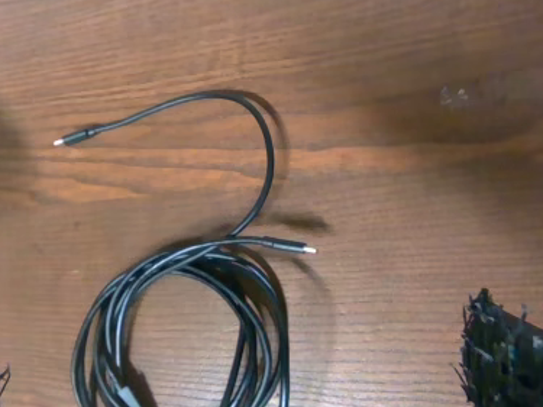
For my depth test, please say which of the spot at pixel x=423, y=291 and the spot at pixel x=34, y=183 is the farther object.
spot at pixel x=34, y=183

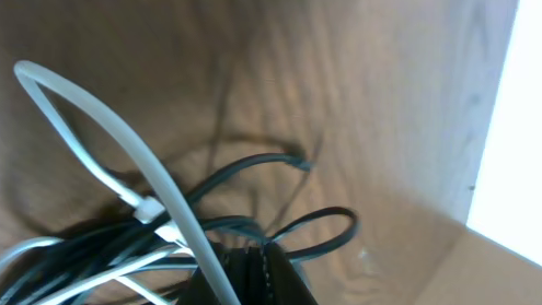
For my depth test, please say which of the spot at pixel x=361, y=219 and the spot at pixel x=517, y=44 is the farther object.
spot at pixel x=517, y=44

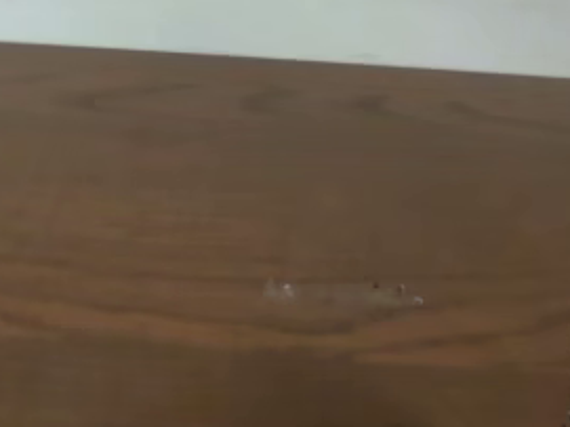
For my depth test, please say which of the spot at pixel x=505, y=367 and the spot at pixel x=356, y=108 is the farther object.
spot at pixel x=356, y=108

